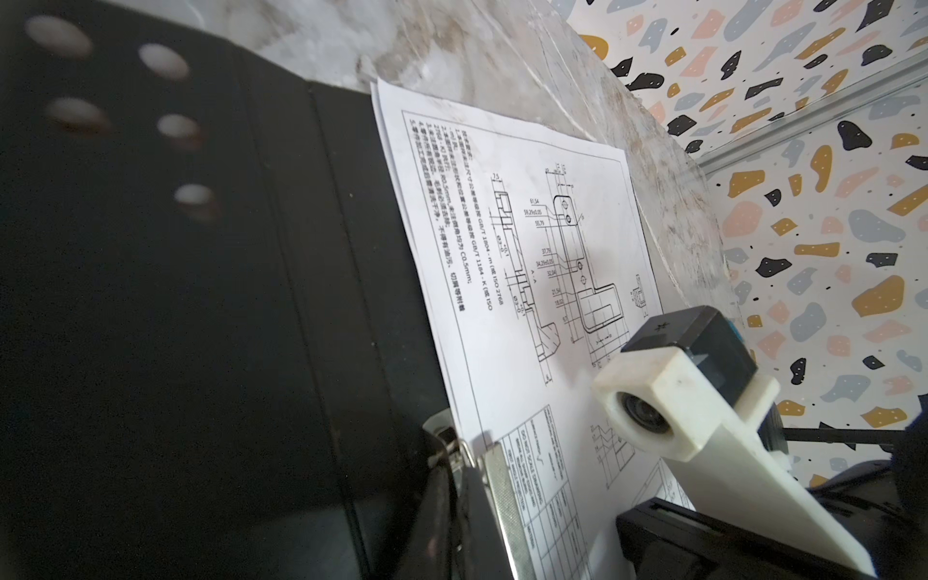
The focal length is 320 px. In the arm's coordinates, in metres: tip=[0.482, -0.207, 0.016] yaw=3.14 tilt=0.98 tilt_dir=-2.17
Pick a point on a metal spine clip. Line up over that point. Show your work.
Metal spine clip: at (494, 476)
Going straight down, the gripper lands at: (443, 489)
Offset right in the image: about 0.023 m
Offset up in the image: about 0.001 m
Image right, in the arm's axes = (cos(yaw), sin(yaw)) = (cos(3.14), sin(3.14)) = (-1.000, 0.002)
Image up, in the arm's axes = (-sin(yaw), cos(yaw)) = (-0.002, -1.000)
Move = offset right * image right + offset up * image up = 0.023 * (-1.000, 0.002) + 0.001 * (-0.002, -1.000) = (-0.023, -0.001) m
New position = tip + move = (0.482, -0.207) + (-0.023, -0.001) = (0.459, -0.208) m
Length of the move = sqrt((-0.023)^2 + (-0.001)^2) = 0.023 m
Lined up before the move (within 0.02 m)? 0.023 >= 0.02, so no
